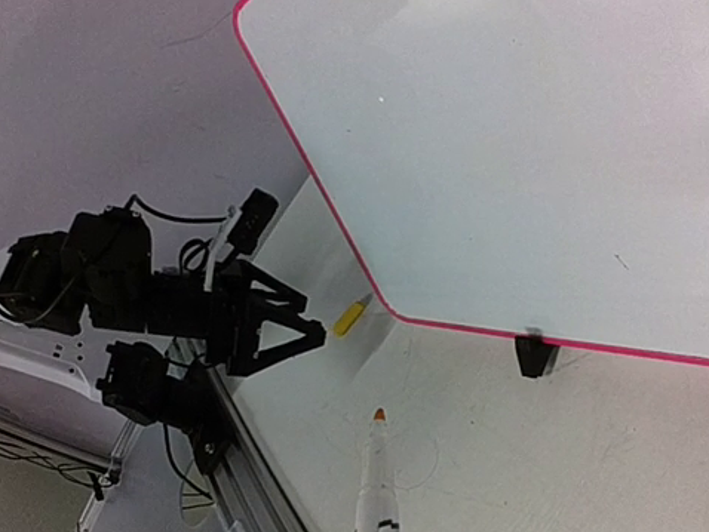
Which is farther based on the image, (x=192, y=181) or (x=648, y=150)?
(x=192, y=181)

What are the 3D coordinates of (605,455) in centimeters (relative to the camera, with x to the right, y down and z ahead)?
(16.0, 11.9, 28.2)

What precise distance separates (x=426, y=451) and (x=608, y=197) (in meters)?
0.25

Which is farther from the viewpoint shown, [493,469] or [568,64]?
[493,469]

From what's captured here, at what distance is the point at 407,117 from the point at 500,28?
9.1 centimetres

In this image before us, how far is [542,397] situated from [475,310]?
0.08 m

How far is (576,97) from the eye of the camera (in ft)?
0.71

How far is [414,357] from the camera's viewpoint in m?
0.45

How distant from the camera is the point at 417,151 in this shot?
313mm

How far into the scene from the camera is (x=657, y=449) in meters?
0.26

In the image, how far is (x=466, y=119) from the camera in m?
0.27

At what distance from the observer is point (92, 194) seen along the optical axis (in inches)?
26.63

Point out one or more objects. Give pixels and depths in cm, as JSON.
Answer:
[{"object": "marker", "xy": [378, 485], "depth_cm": 10.9}]

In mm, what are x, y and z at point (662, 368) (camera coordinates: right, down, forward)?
(197, 63, 281)

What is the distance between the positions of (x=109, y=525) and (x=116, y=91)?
708 millimetres

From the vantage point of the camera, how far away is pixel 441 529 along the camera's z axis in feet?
1.11

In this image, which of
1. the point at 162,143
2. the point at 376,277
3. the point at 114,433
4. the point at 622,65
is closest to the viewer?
the point at 622,65

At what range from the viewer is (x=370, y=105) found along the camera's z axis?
316 millimetres
